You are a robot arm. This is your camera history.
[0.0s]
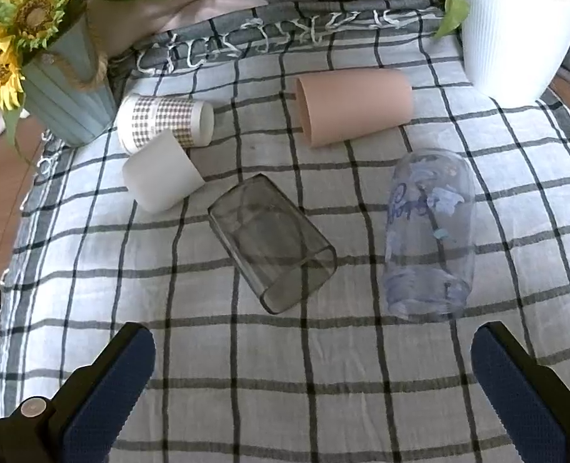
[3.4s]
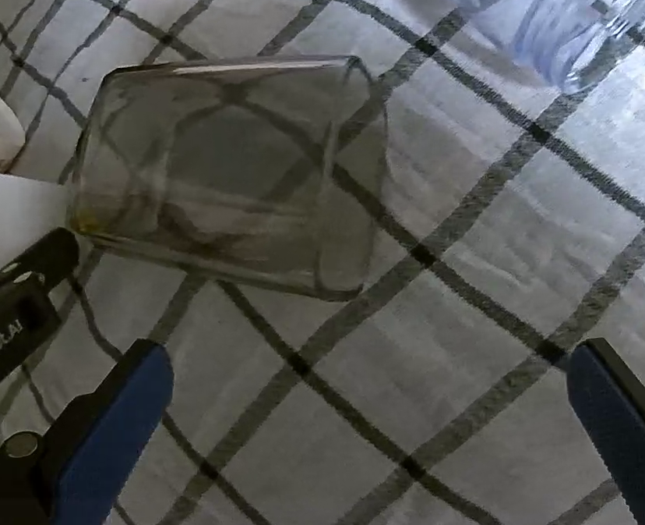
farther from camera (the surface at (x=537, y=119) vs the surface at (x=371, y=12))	the surface at (x=371, y=12)
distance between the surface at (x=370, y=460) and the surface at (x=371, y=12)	17 cm
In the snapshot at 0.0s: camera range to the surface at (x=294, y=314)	30 cm
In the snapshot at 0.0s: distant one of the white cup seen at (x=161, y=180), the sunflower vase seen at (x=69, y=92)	the sunflower vase
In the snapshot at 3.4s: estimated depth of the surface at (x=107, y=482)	8 cm
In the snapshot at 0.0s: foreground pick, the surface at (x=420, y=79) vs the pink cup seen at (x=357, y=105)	the pink cup seen at (x=357, y=105)
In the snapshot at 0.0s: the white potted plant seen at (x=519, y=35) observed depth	29 cm
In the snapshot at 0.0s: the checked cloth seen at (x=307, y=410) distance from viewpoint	26 cm
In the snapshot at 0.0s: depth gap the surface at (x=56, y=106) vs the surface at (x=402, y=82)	6 cm
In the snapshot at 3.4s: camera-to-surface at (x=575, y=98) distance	14 cm
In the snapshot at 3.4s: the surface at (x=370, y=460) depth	16 cm
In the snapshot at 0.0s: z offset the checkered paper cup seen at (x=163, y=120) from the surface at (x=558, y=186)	7 cm
